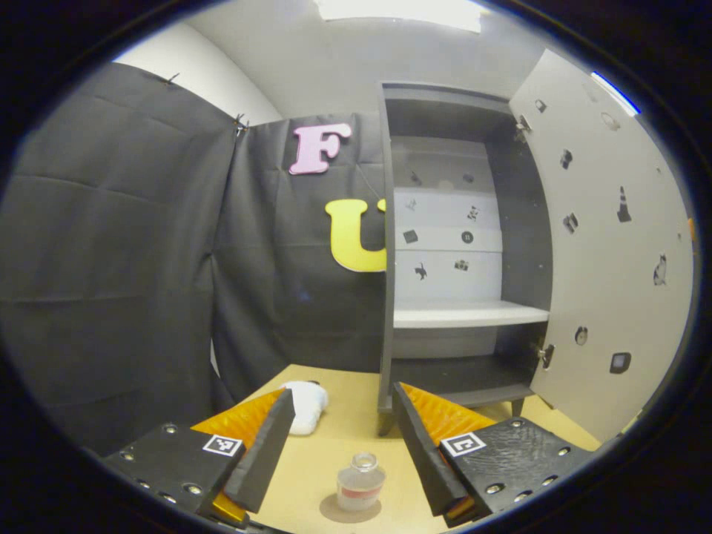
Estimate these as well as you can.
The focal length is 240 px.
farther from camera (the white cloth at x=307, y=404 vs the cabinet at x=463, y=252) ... the cabinet
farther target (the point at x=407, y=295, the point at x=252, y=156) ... the point at x=252, y=156
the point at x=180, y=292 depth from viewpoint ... 789 mm
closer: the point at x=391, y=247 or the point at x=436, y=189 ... the point at x=391, y=247
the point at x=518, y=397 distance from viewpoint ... 352 mm
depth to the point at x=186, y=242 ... 837 mm
